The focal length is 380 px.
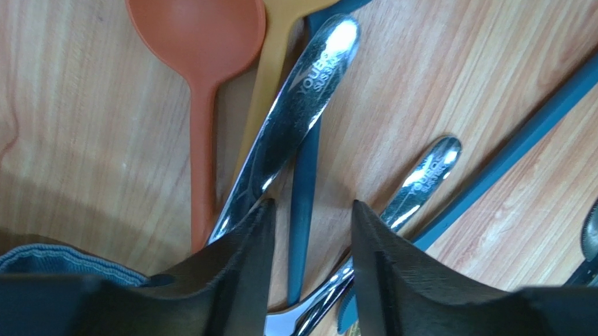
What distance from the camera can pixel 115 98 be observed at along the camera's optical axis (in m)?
0.133

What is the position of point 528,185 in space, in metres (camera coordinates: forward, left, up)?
(0.156, -0.098, -0.008)

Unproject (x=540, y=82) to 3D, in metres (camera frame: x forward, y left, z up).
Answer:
(0.137, -0.091, 0.032)

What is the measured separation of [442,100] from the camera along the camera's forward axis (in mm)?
138

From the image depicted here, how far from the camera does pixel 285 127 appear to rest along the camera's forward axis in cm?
12.7

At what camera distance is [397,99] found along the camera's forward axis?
0.137 metres

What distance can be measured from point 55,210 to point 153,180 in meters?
0.041

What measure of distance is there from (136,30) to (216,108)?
3.4 cm

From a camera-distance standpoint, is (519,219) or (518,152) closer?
(518,152)

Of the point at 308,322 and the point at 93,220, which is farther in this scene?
the point at 308,322

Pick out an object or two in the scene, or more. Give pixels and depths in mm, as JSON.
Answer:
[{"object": "utensils", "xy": [305, 98], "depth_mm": 123}]

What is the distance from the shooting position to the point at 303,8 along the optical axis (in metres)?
0.110

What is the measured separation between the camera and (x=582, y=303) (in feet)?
0.103

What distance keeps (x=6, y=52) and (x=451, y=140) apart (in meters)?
0.158

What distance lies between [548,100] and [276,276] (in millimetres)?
133

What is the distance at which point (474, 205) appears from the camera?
6.28 inches

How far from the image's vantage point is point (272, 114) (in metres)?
0.124

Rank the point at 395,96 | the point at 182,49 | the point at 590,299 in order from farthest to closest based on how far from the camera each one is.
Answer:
1. the point at 395,96
2. the point at 182,49
3. the point at 590,299
